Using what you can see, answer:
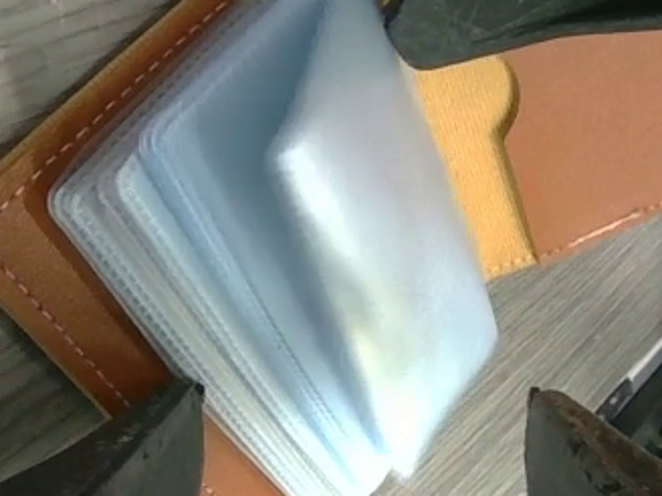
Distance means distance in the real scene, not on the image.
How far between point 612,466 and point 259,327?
6.2 centimetres

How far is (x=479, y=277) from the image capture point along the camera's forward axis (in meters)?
0.182

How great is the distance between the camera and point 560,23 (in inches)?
5.59

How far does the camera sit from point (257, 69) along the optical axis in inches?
5.13

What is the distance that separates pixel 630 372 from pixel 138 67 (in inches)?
9.12

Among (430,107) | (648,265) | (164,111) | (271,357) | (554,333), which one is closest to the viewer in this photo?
(164,111)

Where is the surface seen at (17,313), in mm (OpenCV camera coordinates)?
(-44, 9, 124)

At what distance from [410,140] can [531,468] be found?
62 millimetres

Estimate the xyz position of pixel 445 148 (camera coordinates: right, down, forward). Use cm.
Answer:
(2.3, -2.0, 17.6)

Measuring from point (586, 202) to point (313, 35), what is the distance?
0.282ft

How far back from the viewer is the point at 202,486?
0.517 ft

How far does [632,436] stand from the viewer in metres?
0.297

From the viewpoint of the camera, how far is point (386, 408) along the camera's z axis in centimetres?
15.9

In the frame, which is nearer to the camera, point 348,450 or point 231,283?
point 231,283

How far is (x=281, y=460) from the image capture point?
158mm

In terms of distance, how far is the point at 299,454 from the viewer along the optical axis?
15.8 cm

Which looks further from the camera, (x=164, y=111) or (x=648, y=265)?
(x=648, y=265)

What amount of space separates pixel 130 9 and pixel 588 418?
8.9 cm

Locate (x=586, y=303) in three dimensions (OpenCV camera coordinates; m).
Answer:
(0.079, 0.017, 0.267)

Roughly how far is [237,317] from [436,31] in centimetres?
5.8

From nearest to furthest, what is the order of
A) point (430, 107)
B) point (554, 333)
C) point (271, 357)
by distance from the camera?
point (271, 357) → point (430, 107) → point (554, 333)

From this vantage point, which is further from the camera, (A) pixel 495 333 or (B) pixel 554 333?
(B) pixel 554 333

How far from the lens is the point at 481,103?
176mm
